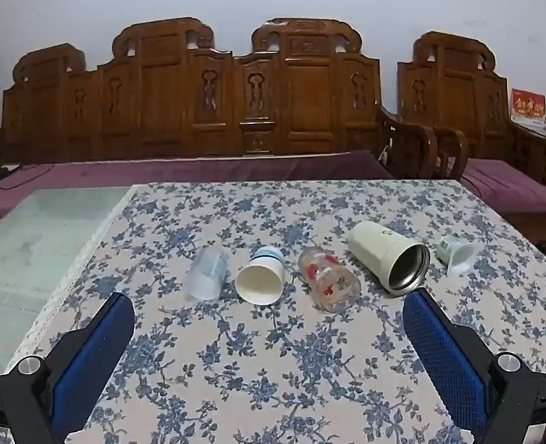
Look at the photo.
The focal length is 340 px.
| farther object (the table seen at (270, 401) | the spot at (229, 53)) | The spot at (229, 53). |
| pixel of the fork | Fork not found. |
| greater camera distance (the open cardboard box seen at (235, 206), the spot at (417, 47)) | Not in the image. |
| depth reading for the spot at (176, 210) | 77 centimetres. |
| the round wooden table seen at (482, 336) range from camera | No round wooden table in view. |
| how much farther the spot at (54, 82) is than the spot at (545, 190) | 31 centimetres. |
